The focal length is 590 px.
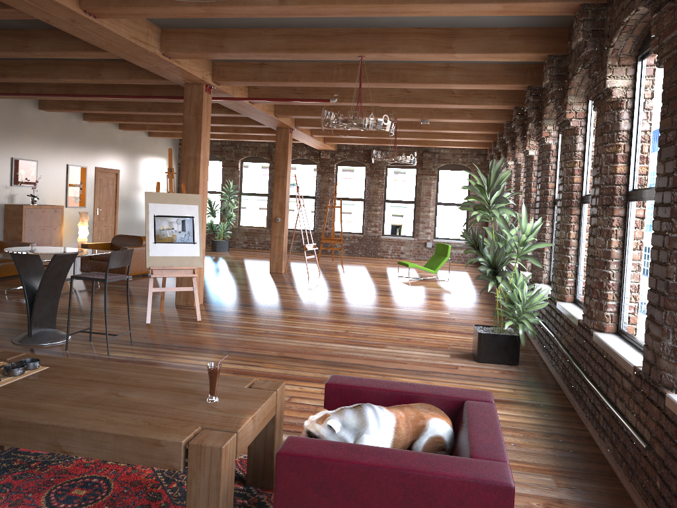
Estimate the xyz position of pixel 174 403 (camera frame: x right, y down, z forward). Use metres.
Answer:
(-0.77, 0.83, 2.76)

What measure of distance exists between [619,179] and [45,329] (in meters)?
5.48

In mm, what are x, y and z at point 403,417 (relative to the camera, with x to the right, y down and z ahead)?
(295, 864, 2654)

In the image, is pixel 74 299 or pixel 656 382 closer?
pixel 656 382

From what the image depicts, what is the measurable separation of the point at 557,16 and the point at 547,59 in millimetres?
479

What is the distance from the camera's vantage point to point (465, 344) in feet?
22.1

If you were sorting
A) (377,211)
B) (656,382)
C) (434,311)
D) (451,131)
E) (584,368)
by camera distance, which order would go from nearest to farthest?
(656,382)
(584,368)
(434,311)
(451,131)
(377,211)

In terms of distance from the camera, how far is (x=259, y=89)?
30.9 ft

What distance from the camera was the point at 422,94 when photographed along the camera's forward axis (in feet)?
29.3

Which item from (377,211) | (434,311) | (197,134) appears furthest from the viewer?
(377,211)

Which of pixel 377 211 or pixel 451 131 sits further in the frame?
pixel 377 211

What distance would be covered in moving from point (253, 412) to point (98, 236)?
41.5 feet

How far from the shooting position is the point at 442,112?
10333 mm

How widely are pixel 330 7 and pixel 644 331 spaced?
10.9ft

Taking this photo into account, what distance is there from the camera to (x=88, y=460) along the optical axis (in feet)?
10.8

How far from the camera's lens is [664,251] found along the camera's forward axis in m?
3.02

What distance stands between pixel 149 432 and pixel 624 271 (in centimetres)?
340

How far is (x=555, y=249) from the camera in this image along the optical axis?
601 centimetres

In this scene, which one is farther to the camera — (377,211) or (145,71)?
(377,211)

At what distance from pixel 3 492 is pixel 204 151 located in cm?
579

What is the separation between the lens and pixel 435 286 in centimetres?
1164

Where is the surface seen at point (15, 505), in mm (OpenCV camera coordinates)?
(-1538, 1324, 2789)

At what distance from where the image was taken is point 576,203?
5.69 metres
